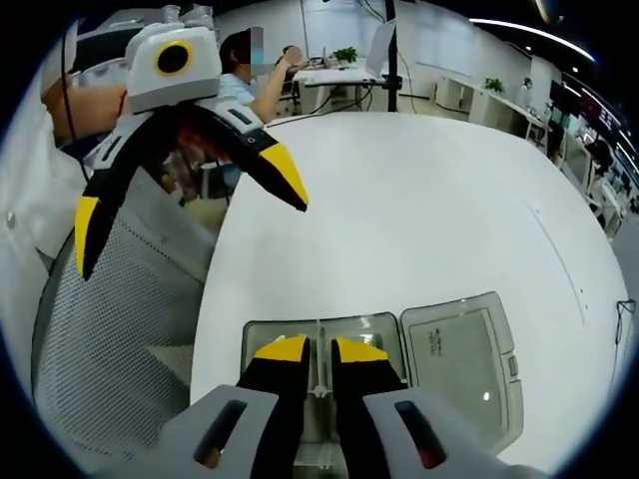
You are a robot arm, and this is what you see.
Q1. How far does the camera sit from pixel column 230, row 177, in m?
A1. 0.883m.

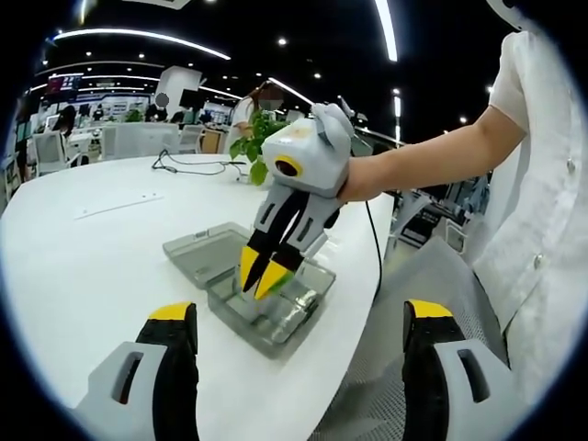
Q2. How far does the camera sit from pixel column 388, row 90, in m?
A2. 3.322m.

